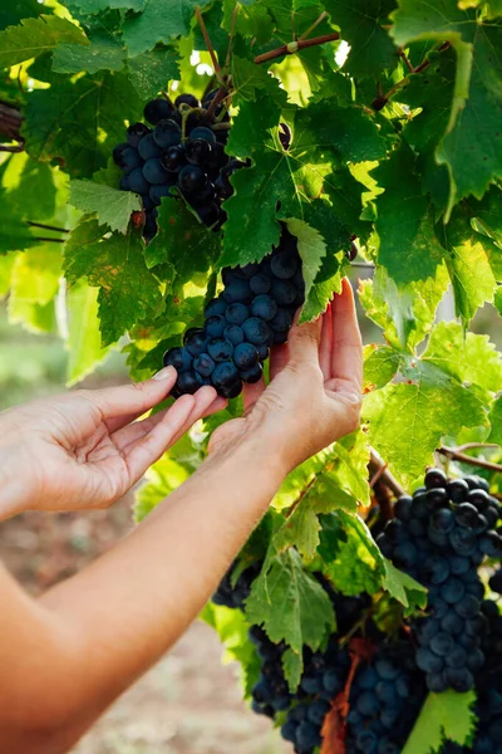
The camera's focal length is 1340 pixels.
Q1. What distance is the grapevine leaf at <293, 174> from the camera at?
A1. Roughly 0.986 m from the viewpoint.

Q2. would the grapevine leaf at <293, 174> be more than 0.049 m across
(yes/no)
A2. yes

